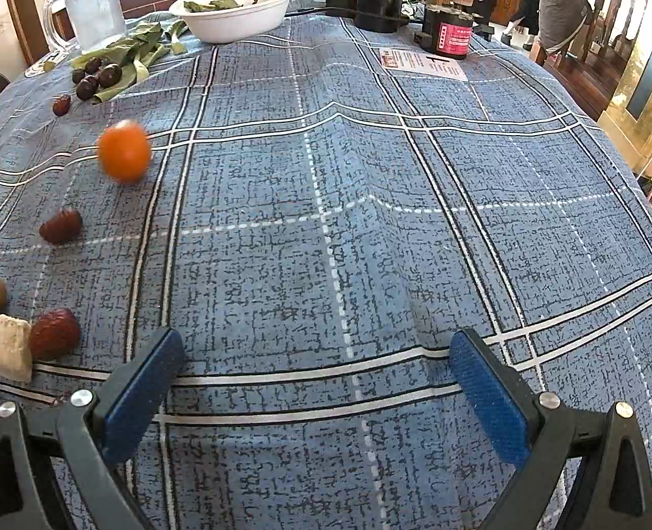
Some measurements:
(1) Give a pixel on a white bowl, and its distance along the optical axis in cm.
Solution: [236, 10], 21.7 cm
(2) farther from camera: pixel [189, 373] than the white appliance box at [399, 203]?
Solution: There isn't a white appliance box in this view.
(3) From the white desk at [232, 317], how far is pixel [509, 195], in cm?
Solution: This image doesn't seem to have a white desk in it.
